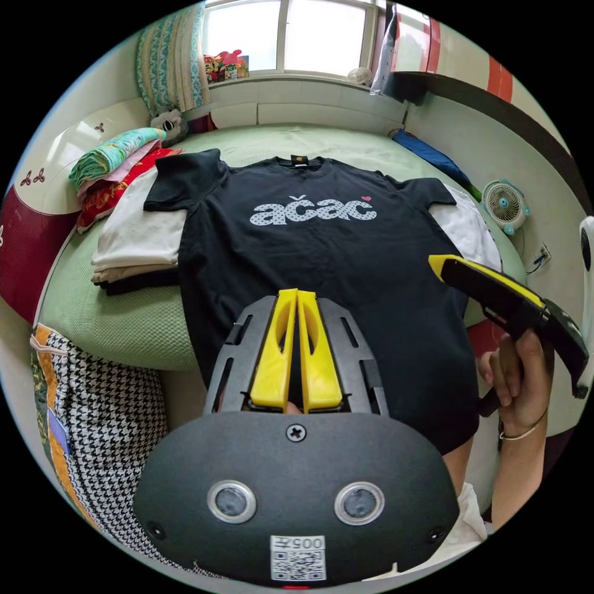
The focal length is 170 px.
The spot at pixel x=305, y=203 vs the spot at pixel x=171, y=228, which is nearer the lens?
The spot at pixel x=171, y=228
Work out which of the spot at pixel x=395, y=205 and the spot at pixel x=372, y=343 is closer to the camera.
The spot at pixel x=372, y=343
How far from the camera would you say the spot at pixel x=432, y=297 is in millimetres?
Approx. 273 mm
How far off is the spot at pixel x=372, y=343 from the spot at pixel x=305, y=203 in millimetres?
Approx. 332 mm
Please compute the straight-line distance between the spot at pixel x=352, y=276 and the spot at pixel x=249, y=276. (in millimetres)
Approx. 173 mm
What distance is the spot at pixel x=352, y=276 from the camera at in millimetres?
Approx. 286 mm
What's the depth of the spot at pixel x=249, y=276 in this frame in millimetres?
Approx. 279 mm
